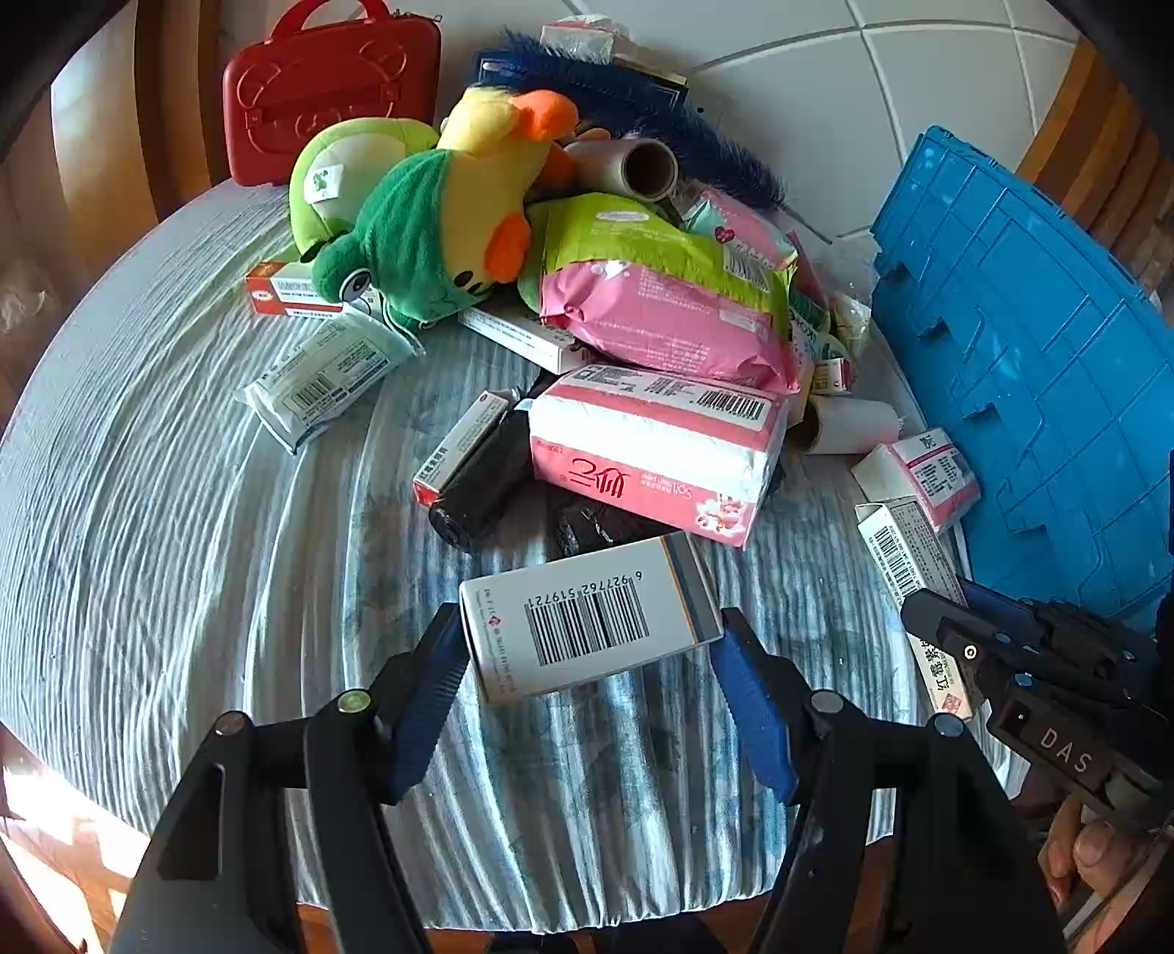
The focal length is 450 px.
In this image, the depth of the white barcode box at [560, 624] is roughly 0.10 m.
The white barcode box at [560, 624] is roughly 0.03 m across.
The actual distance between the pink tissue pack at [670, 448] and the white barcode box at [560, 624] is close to 0.11 m.
